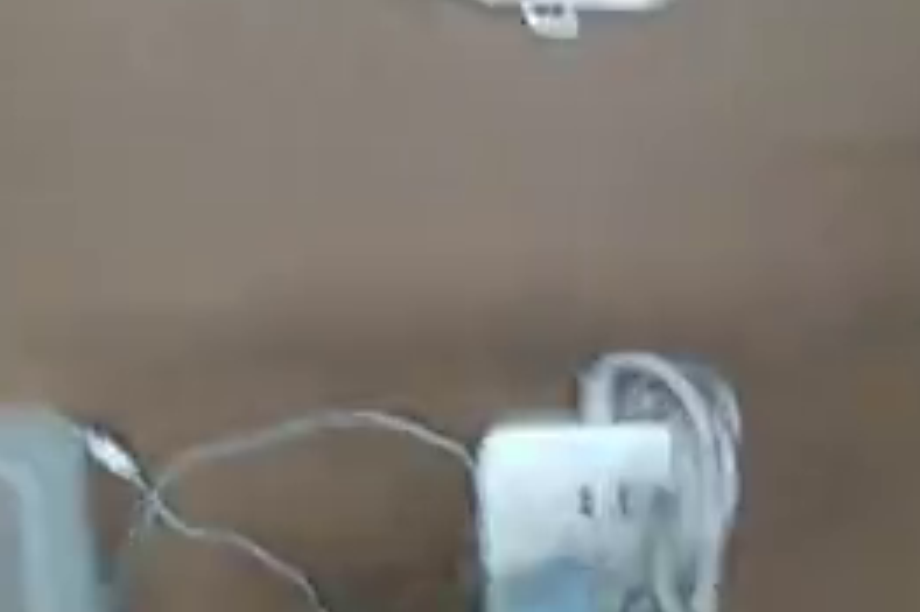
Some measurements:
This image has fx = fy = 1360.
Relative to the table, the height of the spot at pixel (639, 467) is 39mm.
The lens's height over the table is 515mm.
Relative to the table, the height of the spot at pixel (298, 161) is 0mm.
